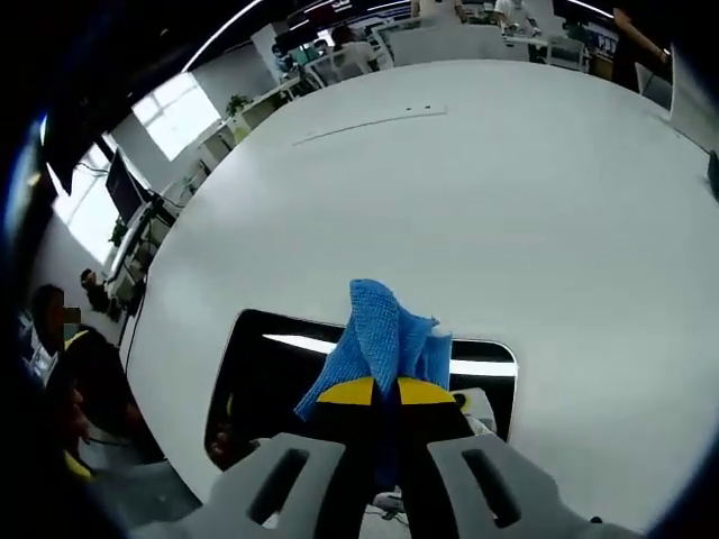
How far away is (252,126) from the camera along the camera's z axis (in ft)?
9.481

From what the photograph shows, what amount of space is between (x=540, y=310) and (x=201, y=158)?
5.563 meters

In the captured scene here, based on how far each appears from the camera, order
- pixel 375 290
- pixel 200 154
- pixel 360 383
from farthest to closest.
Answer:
pixel 200 154 > pixel 375 290 > pixel 360 383

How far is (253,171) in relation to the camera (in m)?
0.400

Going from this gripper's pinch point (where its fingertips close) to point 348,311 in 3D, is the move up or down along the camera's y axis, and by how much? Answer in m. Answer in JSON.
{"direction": "up", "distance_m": 0.028}

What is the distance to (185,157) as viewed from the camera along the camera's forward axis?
10.625 ft

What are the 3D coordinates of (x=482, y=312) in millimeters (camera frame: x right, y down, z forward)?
(71, 25, 137)

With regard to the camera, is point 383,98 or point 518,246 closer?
point 518,246

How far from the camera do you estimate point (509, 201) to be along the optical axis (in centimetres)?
17.4

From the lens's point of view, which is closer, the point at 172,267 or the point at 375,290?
the point at 375,290

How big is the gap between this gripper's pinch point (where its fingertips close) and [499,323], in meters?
0.072

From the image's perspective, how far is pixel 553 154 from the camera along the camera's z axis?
0.186 m

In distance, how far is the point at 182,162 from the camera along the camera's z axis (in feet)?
10.545

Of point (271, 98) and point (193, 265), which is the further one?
point (271, 98)

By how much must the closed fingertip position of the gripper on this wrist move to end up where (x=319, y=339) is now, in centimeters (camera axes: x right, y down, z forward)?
(-4.8, -0.9, 3.2)

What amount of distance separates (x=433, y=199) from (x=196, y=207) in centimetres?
58.7

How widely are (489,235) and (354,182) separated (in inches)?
6.23

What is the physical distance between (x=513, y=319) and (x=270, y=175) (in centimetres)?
39.5

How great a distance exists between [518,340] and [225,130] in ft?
17.583

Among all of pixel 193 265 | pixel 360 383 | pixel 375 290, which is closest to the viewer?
pixel 360 383

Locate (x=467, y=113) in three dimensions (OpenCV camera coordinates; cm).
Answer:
(14.6, -24.2, 27.6)

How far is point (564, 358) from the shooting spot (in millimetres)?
102

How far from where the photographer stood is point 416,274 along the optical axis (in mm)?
168

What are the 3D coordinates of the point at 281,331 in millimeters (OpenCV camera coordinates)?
(-71, 46, 174)

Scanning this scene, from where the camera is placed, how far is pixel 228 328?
0.202 metres

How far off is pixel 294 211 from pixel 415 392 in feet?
0.778

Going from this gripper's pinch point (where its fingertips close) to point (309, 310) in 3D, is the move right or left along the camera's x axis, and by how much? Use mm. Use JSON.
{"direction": "left", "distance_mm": 60}
